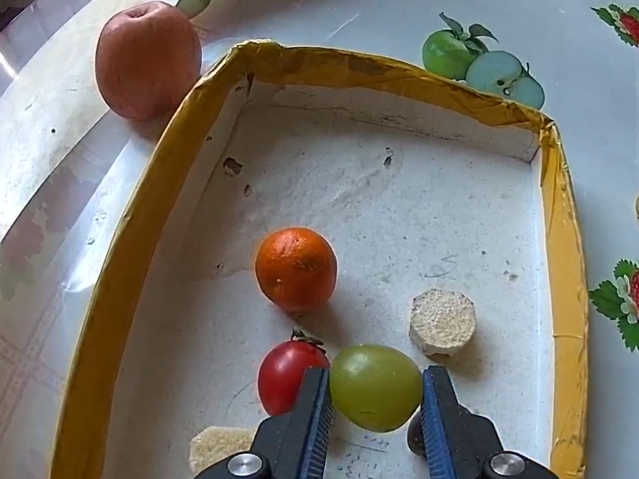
If this image were displayed mirrored, would the part of the tray at 426,179 show up on the left or right half?
Left.
Would lifting the tray at 426,179 straight up in the picture leave it on the left side of the image?
No.
